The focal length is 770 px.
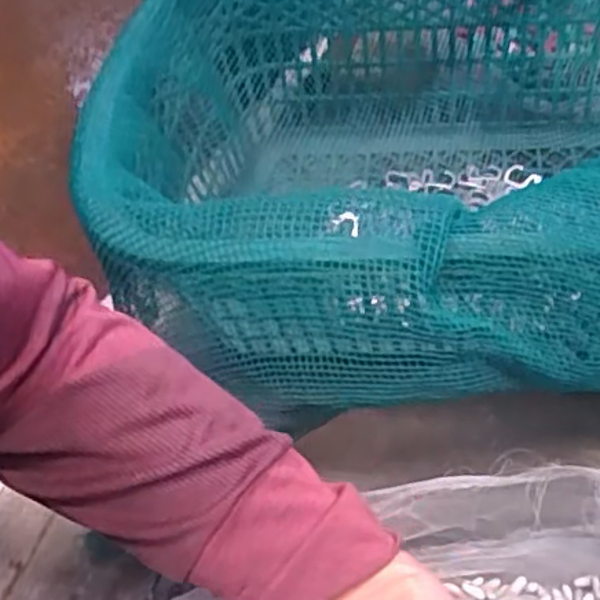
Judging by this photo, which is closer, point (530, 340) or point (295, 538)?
point (295, 538)

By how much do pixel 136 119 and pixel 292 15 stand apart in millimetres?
201

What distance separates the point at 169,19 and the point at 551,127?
1.104ft

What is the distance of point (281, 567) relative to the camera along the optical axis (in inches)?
12.14

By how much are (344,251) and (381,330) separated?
0.163 ft

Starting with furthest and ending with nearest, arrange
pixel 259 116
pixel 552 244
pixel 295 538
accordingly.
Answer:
pixel 259 116 > pixel 552 244 > pixel 295 538

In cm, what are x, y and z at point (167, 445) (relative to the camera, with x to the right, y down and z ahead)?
(-5.2, 5.8, 31.3)

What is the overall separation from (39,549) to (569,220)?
385 millimetres

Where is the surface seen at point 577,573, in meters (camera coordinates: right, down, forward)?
(0.162, 0.160, 0.424)

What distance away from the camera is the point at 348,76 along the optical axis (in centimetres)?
68.3

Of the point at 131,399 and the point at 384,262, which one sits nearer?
the point at 131,399

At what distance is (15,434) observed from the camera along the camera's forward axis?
319mm

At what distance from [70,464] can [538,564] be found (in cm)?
26.9

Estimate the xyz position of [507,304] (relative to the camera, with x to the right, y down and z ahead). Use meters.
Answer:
(0.110, 0.003, 0.395)

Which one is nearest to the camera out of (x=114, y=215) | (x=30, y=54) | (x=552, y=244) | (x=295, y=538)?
(x=295, y=538)

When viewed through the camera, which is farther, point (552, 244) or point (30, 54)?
point (30, 54)

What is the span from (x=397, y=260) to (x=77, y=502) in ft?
0.63

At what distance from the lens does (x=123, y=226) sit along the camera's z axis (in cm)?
43.0

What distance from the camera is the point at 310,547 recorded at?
30.7cm

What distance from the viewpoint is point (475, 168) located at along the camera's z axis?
679mm

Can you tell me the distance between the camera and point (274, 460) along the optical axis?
12.67 inches

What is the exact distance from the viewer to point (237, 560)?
0.31 meters

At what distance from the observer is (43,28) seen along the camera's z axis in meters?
1.25
